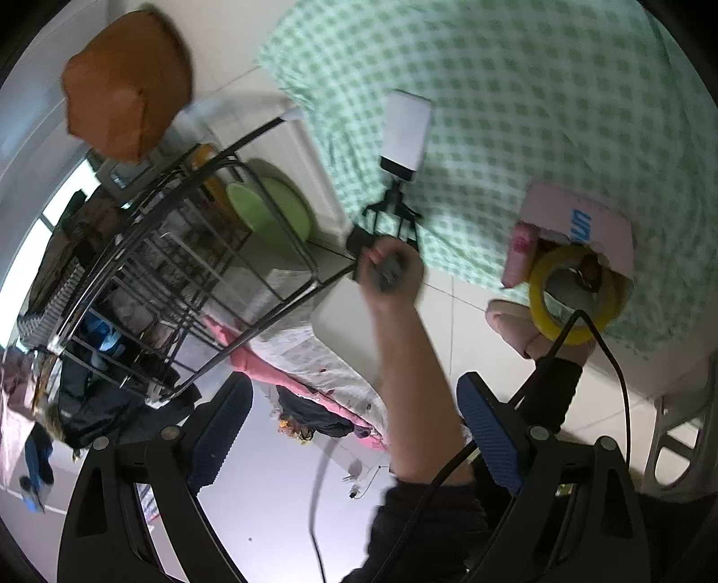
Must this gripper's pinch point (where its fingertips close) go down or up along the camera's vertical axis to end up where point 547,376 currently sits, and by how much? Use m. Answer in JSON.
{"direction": "down", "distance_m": 0.093}

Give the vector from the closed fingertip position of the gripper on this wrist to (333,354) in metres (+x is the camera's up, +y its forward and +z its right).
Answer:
(-0.141, 0.788, -0.065)

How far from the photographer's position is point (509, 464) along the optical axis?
6.7 centimetres

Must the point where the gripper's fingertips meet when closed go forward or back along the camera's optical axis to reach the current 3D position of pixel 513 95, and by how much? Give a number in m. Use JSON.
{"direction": "forward", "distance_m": 0.066}

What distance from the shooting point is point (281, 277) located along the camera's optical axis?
2.332ft

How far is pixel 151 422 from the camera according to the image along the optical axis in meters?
0.75

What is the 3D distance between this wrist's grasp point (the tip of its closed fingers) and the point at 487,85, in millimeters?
319

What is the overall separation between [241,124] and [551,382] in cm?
92.4

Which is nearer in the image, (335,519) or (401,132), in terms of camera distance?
(401,132)

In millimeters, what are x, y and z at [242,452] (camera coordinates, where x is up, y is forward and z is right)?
(-1572, 2416, -1150)

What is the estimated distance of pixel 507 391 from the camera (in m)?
0.82

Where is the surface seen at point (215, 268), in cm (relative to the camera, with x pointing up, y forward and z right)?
(11.9, 89.6, -49.0)

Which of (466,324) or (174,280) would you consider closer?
(466,324)

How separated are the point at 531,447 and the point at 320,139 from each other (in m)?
0.52

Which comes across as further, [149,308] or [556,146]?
[149,308]

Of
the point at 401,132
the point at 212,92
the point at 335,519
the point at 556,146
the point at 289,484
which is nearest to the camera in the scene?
the point at 556,146

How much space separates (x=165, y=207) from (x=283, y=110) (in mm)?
311

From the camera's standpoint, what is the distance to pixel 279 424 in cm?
243.7

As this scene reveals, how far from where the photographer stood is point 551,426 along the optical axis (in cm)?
32.8

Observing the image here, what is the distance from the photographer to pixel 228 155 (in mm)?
379

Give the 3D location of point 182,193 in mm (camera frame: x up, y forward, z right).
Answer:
(178, 367, -280)

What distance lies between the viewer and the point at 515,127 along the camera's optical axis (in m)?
0.23

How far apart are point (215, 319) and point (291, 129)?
1.973 feet

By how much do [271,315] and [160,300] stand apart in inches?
18.84

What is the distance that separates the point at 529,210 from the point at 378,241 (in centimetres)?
18.5

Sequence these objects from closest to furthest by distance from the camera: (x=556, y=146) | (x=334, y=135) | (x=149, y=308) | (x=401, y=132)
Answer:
1. (x=556, y=146)
2. (x=401, y=132)
3. (x=334, y=135)
4. (x=149, y=308)

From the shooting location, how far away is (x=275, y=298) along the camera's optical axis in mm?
687
